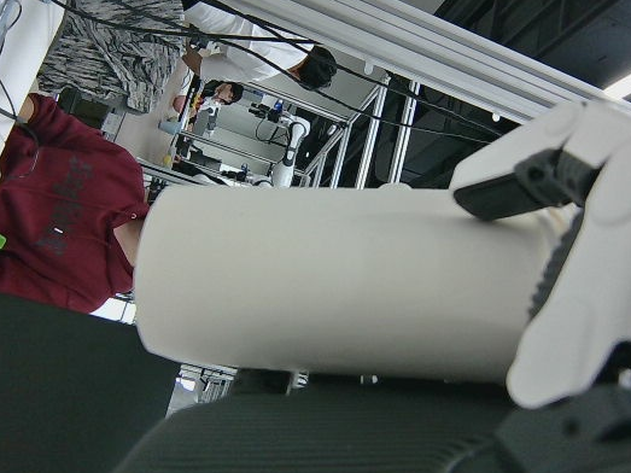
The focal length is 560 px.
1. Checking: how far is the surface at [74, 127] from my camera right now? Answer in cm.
Estimated at 138.3 cm.
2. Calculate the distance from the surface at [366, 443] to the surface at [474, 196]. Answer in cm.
Around 6.2 cm.
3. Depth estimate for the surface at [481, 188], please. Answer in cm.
Looks like 12.5 cm.
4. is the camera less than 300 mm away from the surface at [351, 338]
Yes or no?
yes
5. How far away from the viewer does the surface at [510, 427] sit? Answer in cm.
The camera is 8.9 cm from the surface at [510, 427].
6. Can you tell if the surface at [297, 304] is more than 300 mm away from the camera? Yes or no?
no
